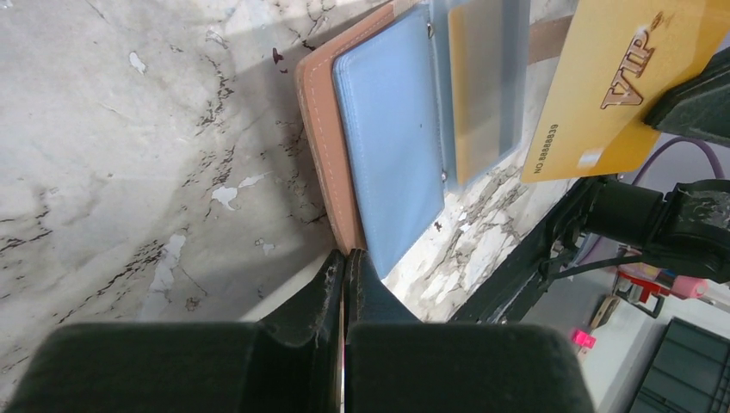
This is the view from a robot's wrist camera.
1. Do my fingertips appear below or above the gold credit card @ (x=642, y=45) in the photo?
The fingertips appear below the gold credit card @ (x=642, y=45) in the photo.
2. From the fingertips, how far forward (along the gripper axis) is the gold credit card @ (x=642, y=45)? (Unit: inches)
Looking down the gripper's axis, the fingertips are behind the gold credit card @ (x=642, y=45) by 1.4 in.
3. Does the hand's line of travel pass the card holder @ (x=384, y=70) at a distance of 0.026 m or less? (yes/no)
No
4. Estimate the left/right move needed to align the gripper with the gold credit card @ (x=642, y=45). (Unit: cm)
For the fingers to line up with the gold credit card @ (x=642, y=45), the hand should shift 9.7 cm to the right.
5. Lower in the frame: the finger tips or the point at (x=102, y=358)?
The point at (x=102, y=358) is lower in the frame.
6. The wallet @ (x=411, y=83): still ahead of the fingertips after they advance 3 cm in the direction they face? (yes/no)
Yes
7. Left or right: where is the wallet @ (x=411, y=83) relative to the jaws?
Measured against the claw, the wallet @ (x=411, y=83) lies right.
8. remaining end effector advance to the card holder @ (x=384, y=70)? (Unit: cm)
Measured along the approach axis, the fingertips are short of the card holder @ (x=384, y=70) by 3.2 cm.
